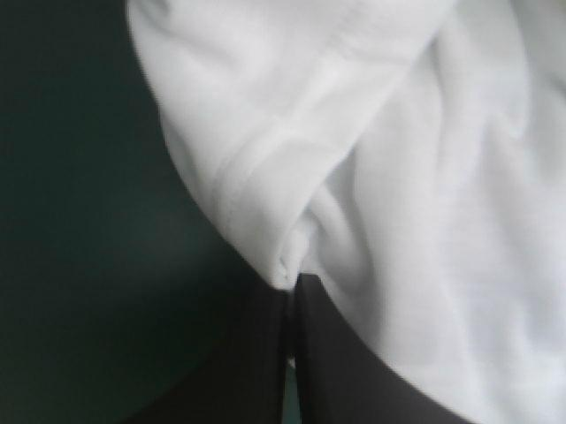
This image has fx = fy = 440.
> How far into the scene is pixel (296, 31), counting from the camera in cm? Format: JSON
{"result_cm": 11.7}
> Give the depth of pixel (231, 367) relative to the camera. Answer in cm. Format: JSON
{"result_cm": 7.5}
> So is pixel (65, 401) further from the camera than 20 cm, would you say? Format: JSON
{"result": false}
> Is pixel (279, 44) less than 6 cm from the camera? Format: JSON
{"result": false}
